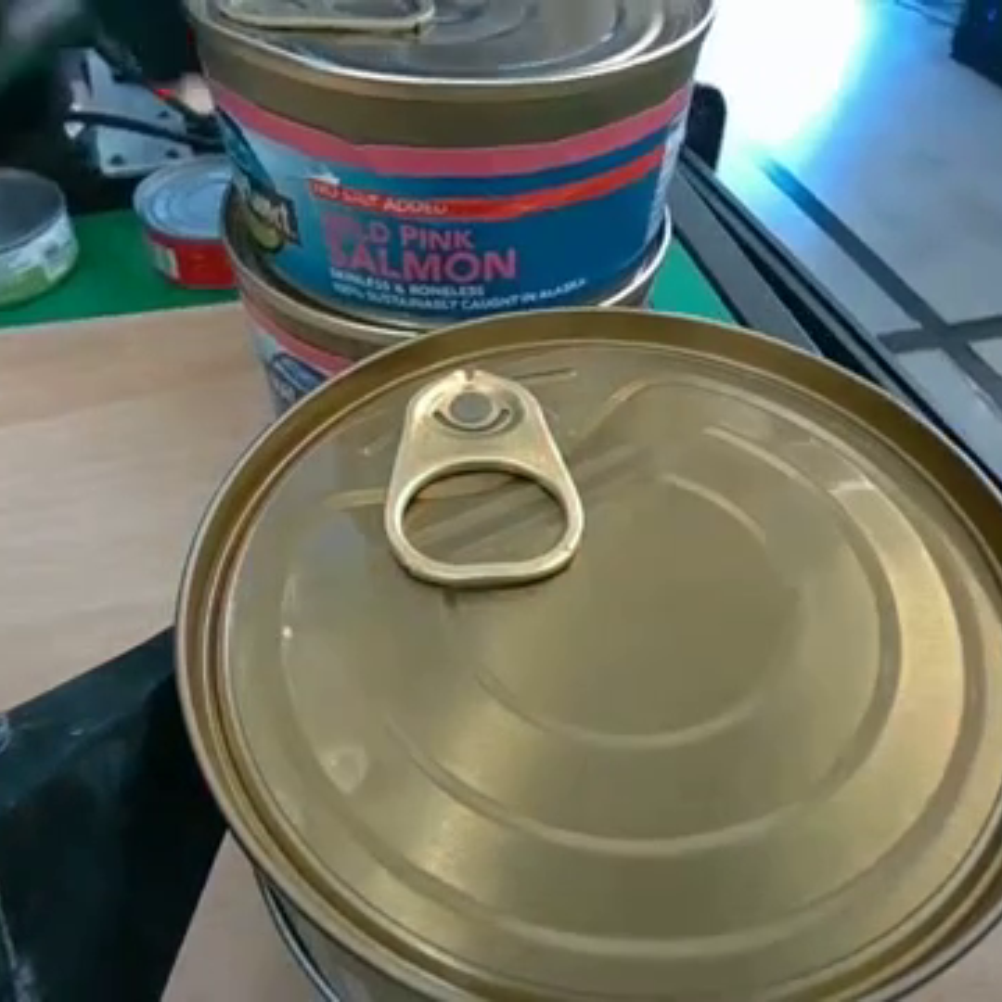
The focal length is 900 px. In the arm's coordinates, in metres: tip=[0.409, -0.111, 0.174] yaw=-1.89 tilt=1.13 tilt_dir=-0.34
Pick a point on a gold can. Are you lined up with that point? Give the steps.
Gold can: pixel (624, 655)
Spot straight below the gripper: (628, 656)
Gap right in the picture ≈ -0.004 m
Gap up in the picture ≈ -0.015 m
Picture right, in the arm's axes = (cos(yaw), sin(yaw)) = (cos(-1.89), sin(-1.89)) = (-0.314, -0.949)
Picture up, in the arm's axes = (-sin(yaw), cos(yaw)) = (0.949, -0.314)
Move = gap right × picture right + gap up × picture up = -0.004 × (-0.314, -0.949) + (-0.015) × (0.949, -0.314) = (-0.013, 0.009) m
Goal = tip + move = (0.409, -0.111) + (-0.013, 0.009) = (0.396, -0.102) m
Length of the move = √((-0.013)² + 0.009²) = 0.016 m
Lined up (within 0.02 m)? 0.016 < 0.02, so yes
